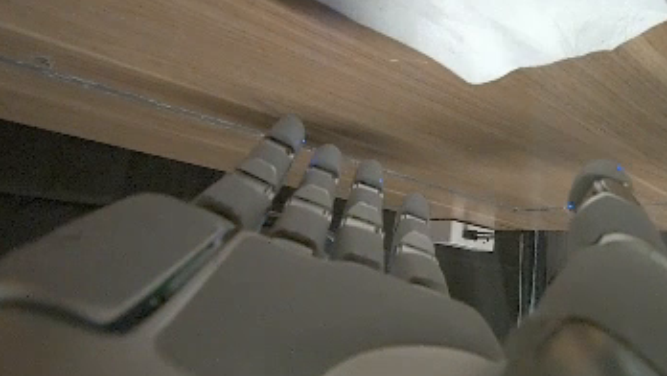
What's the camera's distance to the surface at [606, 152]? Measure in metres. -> 0.344
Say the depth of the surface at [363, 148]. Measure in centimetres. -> 46.1
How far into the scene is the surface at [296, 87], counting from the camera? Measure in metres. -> 0.324
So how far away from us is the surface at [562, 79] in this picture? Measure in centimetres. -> 23.5
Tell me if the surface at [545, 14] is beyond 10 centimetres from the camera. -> yes
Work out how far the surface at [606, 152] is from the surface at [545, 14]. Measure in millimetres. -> 222
